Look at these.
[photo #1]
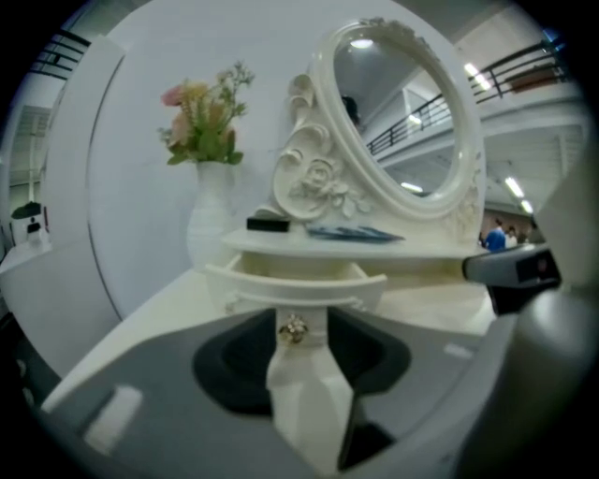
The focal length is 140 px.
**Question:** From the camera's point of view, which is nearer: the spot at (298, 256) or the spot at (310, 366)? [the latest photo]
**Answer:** The spot at (310, 366).

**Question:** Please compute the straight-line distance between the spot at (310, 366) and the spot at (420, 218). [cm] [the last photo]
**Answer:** Approximately 36cm.

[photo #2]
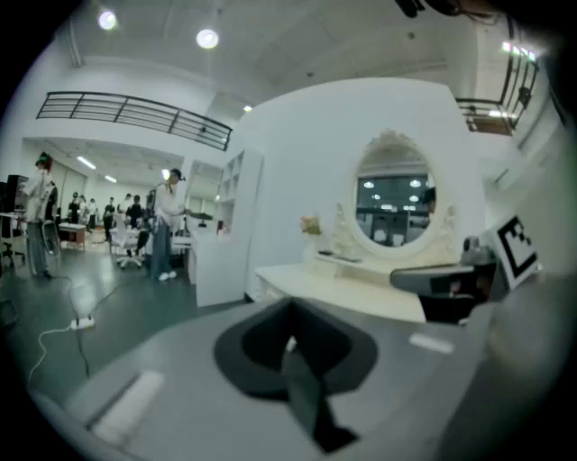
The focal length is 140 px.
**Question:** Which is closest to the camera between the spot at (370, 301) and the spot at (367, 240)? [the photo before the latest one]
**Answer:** The spot at (370, 301).

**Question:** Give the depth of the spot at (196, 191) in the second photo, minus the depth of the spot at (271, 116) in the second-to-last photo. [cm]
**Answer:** 313cm.

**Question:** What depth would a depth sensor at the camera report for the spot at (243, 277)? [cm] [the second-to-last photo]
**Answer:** Approximately 10cm.

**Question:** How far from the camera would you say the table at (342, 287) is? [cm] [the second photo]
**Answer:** Approximately 51cm.

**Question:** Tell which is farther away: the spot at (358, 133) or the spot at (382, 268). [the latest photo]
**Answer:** The spot at (358, 133).

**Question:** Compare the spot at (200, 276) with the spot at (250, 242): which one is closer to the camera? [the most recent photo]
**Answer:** The spot at (200, 276).

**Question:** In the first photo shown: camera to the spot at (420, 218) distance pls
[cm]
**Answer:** Approximately 27cm.

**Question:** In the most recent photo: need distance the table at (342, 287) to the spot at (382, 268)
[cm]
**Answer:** Approximately 21cm.

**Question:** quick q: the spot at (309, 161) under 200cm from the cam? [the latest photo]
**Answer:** Yes.

